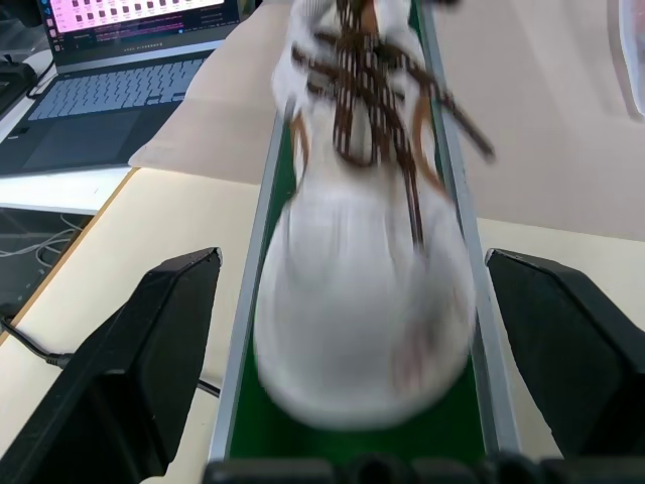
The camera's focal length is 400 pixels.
Q: please estimate depth for the white shoe seen at (x=363, y=253)
In inches, please. Round it. Digits only.
A: 4
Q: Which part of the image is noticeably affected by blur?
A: The shoe in the centre
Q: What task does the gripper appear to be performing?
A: Approaching a shoe, apparently to grasp it
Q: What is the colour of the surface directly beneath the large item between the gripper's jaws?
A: Green
